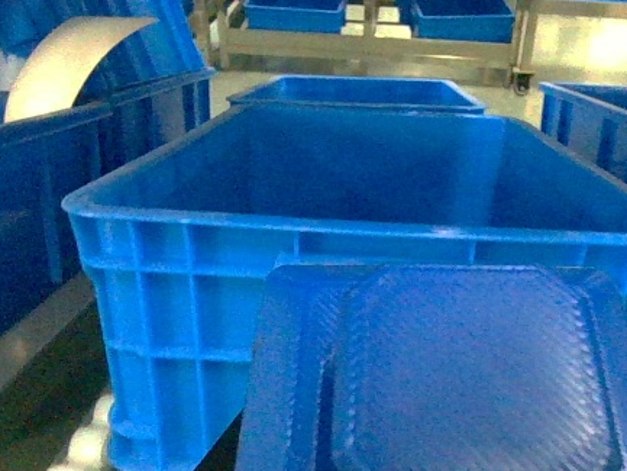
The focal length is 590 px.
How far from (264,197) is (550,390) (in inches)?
25.80

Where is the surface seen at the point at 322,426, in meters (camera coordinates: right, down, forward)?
(0.001, 0.020, 0.062)

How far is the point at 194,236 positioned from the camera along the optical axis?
11.11 inches

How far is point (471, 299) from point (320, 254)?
21.4 cm

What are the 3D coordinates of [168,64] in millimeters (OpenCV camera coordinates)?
(-212, -254, 914)

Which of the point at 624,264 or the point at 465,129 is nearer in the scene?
the point at 624,264

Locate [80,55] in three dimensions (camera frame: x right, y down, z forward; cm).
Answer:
(-23.5, -18.3, 63.5)

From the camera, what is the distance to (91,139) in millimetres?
650

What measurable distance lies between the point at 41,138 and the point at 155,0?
47.4 cm

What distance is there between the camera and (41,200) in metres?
0.555

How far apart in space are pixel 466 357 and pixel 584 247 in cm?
23.1

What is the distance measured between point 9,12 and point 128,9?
0.527ft

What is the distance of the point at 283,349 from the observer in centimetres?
6.5

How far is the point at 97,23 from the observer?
26.29 inches

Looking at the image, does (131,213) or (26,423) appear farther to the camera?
(26,423)

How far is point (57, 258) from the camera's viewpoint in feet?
1.895

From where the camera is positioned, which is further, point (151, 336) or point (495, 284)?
point (151, 336)

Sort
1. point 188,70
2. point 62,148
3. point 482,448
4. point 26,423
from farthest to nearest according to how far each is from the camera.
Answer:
1. point 188,70
2. point 62,148
3. point 26,423
4. point 482,448

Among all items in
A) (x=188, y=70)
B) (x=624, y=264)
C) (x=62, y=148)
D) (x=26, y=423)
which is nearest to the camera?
(x=624, y=264)

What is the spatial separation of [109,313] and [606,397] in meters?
0.286

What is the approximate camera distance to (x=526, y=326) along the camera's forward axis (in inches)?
2.47

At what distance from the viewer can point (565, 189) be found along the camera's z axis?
1.477 ft

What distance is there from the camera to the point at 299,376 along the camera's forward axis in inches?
2.52
